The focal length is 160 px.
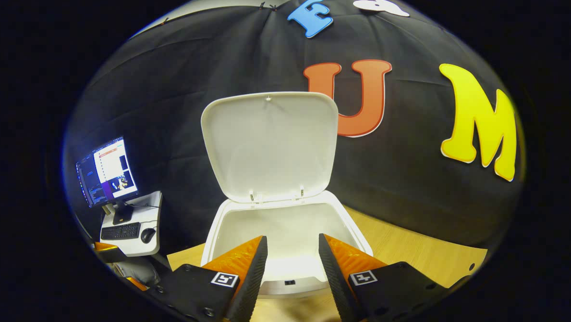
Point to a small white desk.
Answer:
[143, 231]

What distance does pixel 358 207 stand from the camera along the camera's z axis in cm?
50.4

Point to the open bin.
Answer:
[292,241]

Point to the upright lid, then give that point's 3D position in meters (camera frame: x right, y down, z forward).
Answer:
(268,145), at (-0.024, -0.026, 0.219)

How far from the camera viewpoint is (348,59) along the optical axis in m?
0.375

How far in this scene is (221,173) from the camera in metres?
0.234

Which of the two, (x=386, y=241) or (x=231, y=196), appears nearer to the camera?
(x=231, y=196)

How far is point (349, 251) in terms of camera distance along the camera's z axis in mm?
98

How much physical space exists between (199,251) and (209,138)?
47.5cm

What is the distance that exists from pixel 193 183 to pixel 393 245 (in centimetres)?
98.0

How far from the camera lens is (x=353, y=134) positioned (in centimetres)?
43.7

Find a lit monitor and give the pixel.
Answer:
(107, 171)

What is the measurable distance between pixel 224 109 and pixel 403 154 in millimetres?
431

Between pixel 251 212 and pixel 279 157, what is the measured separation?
0.125 meters

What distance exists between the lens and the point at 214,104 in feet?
0.579

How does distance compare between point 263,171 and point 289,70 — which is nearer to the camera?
point 263,171

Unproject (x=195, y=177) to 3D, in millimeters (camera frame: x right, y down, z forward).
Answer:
(-491, 97, 732)

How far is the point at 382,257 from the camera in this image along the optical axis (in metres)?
0.309

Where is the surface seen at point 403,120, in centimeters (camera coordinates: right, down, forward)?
(31.2, -12.9, 30.8)

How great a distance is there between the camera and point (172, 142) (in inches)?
24.53

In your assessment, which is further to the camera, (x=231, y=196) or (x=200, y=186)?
(x=200, y=186)
